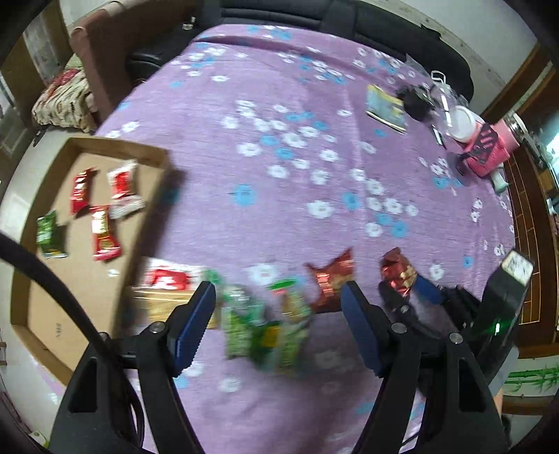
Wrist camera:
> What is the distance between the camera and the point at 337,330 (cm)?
20.0 cm.
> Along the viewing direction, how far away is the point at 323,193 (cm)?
24.6 cm.
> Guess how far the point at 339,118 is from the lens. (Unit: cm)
29.4 cm.
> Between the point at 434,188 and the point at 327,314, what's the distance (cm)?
26.5 cm.
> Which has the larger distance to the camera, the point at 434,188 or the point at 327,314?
The point at 434,188.
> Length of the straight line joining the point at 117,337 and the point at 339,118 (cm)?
41.0 cm.
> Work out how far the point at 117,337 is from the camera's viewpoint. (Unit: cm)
15.3 cm.
